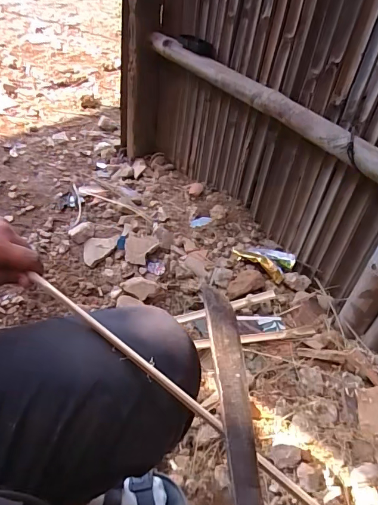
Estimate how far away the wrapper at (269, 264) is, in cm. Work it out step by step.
Edges: (232, 248), (282, 280)
Physical size ≈ 16.3 cm
Size in pixels = √((282 - 232)² + (280 - 248)²) = 59 px
Focal length ≈ 390 px
Distance = focal length · physical size / size in pixels = 390 · 16.3 / 59 = 107.7 cm
